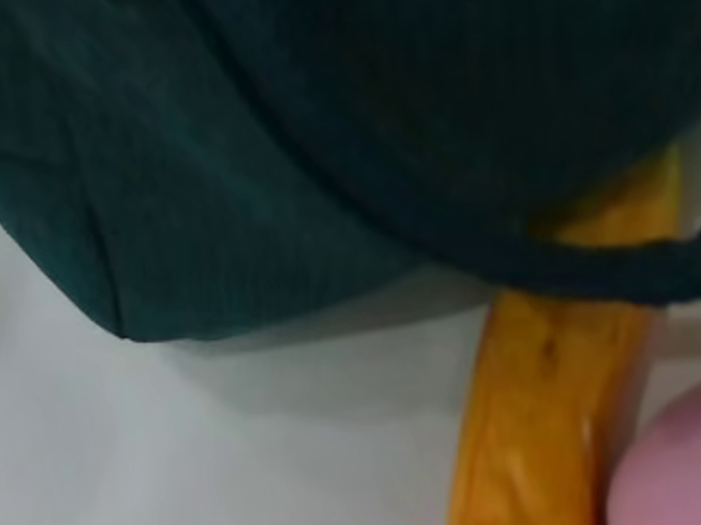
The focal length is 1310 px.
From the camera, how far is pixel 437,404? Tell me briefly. Measured from the camera, pixel 437,404 is 340 millimeters away.
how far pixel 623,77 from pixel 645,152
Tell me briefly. The estimated distance from pixel 645,152 to pixel 623,77 is 39 millimeters.
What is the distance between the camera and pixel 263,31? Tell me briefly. The camera's distance to pixel 263,31 comes out to 219 millimeters.
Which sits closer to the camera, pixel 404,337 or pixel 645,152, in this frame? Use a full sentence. Between pixel 404,337 and pixel 645,152, the one closer to the camera is pixel 645,152.
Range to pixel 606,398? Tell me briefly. Pixel 606,398 appears at a camera distance of 294 millimeters.
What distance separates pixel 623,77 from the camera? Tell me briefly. Measured from the camera, pixel 623,77 is 250 millimeters away.
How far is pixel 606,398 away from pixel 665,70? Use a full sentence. A straight line from pixel 606,398 to pixel 665,70 would be 79 millimeters long.
